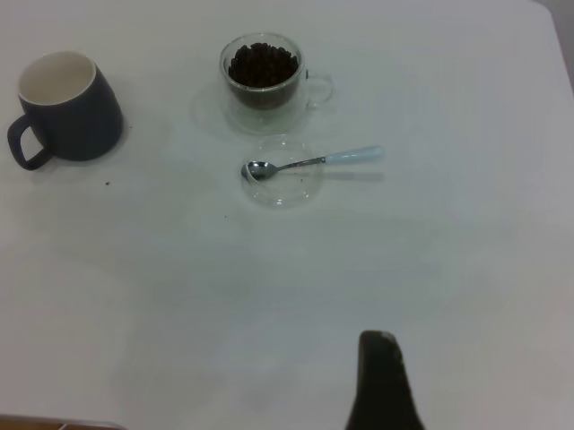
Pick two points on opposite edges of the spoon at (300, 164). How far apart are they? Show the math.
Physical span ≈ 15.1 cm
Opposite edges: (241, 172), (382, 155)
Apparent span = √((382 − 241)² + (172 − 155)²) = 142 px
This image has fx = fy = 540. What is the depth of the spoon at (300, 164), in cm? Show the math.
Depth = focal length × physical span ÷ apparent span = 540 × 15.1 ÷ 142 = 57.4 cm
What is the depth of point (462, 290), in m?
0.500
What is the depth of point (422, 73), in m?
0.647
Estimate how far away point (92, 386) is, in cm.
46.4
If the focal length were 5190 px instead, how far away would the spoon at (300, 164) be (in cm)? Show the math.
Depth = focal length × physical span ÷ apparent span = 5190 × 15.1 ÷ 142 = 551.9 cm
